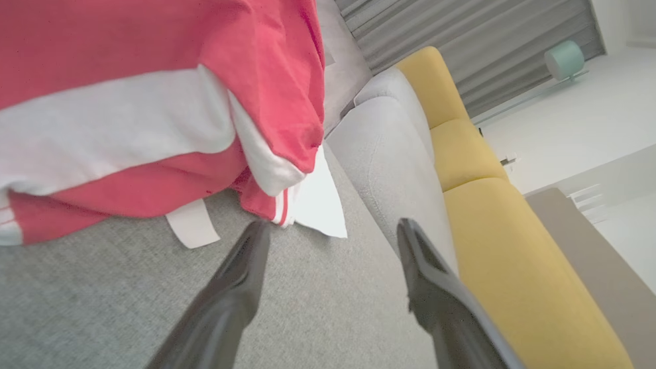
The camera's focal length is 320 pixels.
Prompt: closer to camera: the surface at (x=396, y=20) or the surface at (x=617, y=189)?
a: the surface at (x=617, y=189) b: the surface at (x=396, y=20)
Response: a

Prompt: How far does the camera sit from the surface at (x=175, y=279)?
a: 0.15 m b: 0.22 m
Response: a

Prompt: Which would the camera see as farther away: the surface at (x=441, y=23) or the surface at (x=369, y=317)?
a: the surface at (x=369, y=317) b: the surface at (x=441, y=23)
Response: b

